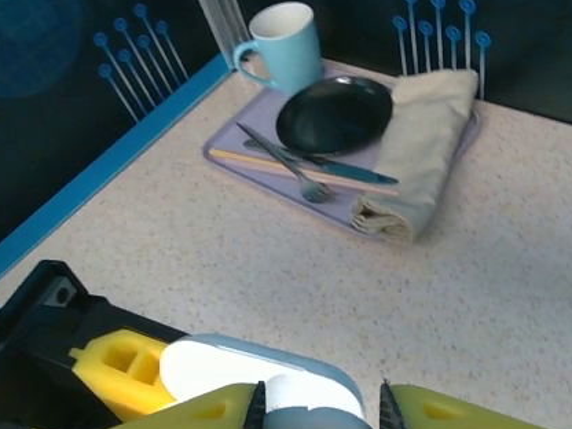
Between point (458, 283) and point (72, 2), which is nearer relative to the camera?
point (458, 283)

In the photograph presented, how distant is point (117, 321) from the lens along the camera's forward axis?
0.186 m

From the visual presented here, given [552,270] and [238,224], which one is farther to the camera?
[238,224]

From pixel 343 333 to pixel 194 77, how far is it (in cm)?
53.9

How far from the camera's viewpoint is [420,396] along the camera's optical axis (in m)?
0.081

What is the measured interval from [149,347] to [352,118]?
20.95 inches

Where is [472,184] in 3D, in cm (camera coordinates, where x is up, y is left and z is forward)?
(3.2, -20.2, 57.3)

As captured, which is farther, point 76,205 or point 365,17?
point 76,205

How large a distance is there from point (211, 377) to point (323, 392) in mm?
33

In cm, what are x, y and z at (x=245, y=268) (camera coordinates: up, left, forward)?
(-5.9, 4.3, 58.5)

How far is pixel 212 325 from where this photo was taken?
0.551m

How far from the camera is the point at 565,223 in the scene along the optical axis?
51.2 centimetres

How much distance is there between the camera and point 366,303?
51.7 centimetres

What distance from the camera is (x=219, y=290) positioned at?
22.67 inches

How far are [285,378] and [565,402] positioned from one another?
0.360 meters

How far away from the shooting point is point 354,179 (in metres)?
0.606

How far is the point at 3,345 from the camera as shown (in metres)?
0.186
